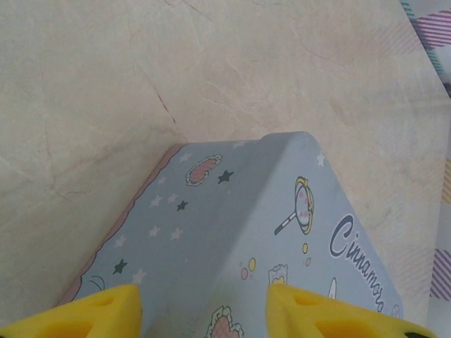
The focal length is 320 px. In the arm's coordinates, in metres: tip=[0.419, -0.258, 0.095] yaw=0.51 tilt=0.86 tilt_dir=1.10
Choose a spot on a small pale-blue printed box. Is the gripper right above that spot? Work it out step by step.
Small pale-blue printed box: pixel (271, 195)
Where the gripper would land: (202, 301)
Offset right in the image ≈ 0.026 m
Offset up in the image ≈ 0.029 m
Image right, in the arm's axes = (cos(yaw), sin(yaw)) = (cos(0.51), sin(0.51)) = (0.873, 0.488)
Image up, in the arm's axes = (-sin(yaw), cos(yaw)) = (-0.488, 0.873)
Move = offset right · image right + offset up · image up = 0.026 · (0.873, 0.488) + 0.029 · (-0.488, 0.873) = (0.009, 0.038) m
New position = tip + move = (0.419, -0.258) + (0.009, 0.038) = (0.428, -0.220) m
Distance to move = √(0.009² + 0.038²) = 0.039 m
Lined up (within 0.02 m)? 0.039 ≥ 0.02, so no
